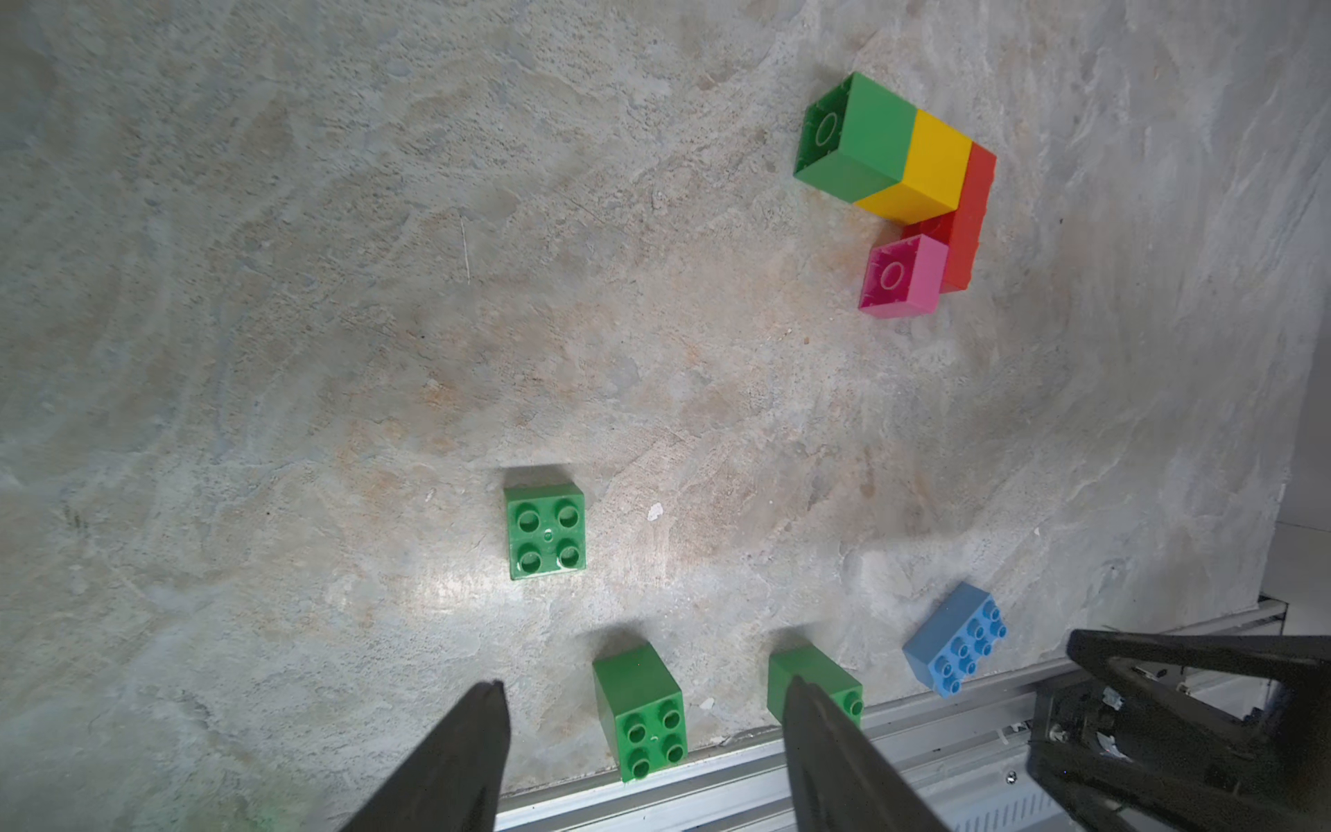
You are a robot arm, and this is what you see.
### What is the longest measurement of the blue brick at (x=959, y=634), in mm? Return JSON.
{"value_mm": 70}

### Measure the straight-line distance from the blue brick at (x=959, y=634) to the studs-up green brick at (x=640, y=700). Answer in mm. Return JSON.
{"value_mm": 226}

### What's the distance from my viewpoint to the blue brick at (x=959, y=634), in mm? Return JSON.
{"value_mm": 298}

